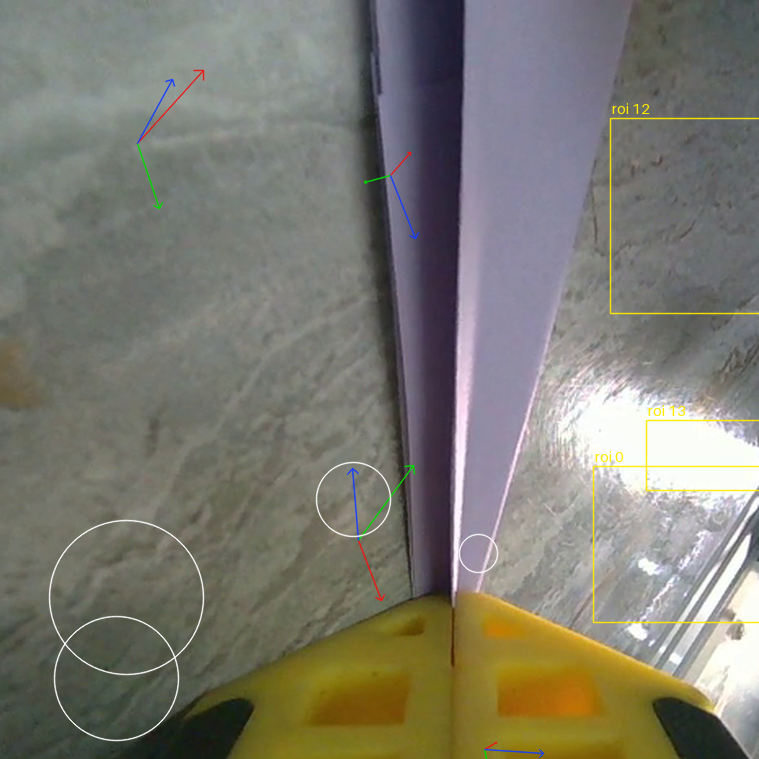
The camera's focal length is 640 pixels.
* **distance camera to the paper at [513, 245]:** 7.8 cm
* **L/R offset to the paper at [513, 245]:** Right 0.8 cm
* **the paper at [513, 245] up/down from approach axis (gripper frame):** Up 5.4 cm
